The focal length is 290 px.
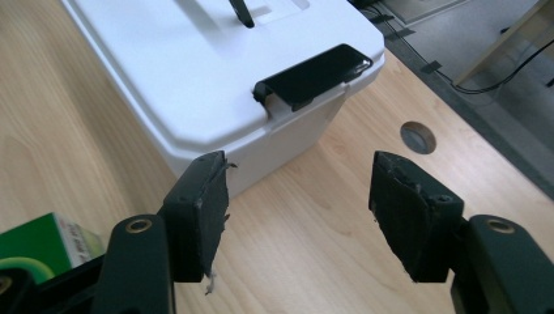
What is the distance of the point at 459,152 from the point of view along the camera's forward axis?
36.1 centimetres

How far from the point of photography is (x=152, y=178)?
0.909 ft

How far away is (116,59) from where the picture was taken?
159mm

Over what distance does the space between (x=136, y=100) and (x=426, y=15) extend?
1.916 metres

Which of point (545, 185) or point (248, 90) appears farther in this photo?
point (545, 185)

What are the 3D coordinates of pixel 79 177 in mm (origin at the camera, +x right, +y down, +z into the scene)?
(-186, 19, 266)

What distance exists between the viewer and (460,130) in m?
0.378

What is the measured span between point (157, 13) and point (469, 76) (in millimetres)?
1610

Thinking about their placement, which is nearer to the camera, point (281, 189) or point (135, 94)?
point (135, 94)

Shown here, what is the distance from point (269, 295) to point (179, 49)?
0.681 ft

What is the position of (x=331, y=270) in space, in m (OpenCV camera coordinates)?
(0.051, 0.106, 0.266)

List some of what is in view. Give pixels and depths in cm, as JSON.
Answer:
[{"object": "grommet", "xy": [417, 136], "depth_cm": 36.1}]

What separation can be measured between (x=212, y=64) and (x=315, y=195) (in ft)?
0.592

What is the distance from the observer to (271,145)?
0.211 m

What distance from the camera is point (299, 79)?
15.4 cm

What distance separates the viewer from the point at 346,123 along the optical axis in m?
0.350

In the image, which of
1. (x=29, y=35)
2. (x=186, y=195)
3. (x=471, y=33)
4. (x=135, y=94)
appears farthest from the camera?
(x=471, y=33)

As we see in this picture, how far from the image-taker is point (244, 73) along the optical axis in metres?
0.167
